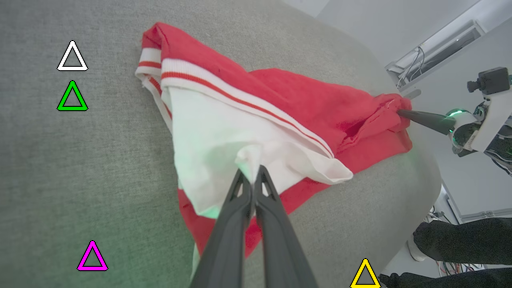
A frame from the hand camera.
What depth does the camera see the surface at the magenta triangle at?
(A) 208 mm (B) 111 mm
B
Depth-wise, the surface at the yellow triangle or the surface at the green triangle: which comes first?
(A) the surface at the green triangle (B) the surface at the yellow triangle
A
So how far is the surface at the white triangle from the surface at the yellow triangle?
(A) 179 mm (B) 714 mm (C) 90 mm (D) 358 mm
D
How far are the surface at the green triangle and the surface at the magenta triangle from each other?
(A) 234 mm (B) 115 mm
B
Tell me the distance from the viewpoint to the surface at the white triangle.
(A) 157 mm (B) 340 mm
A
